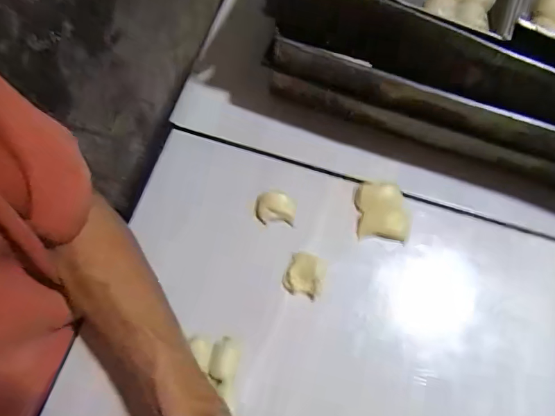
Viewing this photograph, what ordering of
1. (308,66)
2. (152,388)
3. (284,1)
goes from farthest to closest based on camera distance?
(308,66) → (284,1) → (152,388)

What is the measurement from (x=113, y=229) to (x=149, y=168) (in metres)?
0.21

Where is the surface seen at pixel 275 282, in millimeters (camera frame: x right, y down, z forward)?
(-2, 83, 444)

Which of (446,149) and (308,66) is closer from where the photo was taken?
(308,66)

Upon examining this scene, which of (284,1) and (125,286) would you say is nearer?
(125,286)

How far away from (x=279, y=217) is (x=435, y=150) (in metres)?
0.20

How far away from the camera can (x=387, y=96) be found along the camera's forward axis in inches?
16.35

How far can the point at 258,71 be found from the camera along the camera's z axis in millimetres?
458

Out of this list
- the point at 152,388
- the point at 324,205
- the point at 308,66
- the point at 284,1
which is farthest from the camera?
the point at 324,205

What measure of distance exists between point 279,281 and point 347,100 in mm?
216

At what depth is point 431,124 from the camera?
43.3 centimetres

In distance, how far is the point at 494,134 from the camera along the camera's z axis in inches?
16.13

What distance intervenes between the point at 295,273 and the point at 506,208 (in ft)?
0.85

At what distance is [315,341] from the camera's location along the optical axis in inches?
17.20

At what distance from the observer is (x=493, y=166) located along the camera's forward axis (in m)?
0.47

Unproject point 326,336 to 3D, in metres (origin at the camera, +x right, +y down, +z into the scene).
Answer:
(0.053, 0.141, 0.437)

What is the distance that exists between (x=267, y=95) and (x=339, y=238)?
0.19m

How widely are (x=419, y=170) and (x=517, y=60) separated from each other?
6.48 inches

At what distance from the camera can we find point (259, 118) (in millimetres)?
498

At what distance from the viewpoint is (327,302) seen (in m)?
0.44

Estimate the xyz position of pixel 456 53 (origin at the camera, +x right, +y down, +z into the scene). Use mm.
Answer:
(157, -135, 351)

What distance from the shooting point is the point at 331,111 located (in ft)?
1.55

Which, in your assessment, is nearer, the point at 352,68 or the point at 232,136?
the point at 352,68
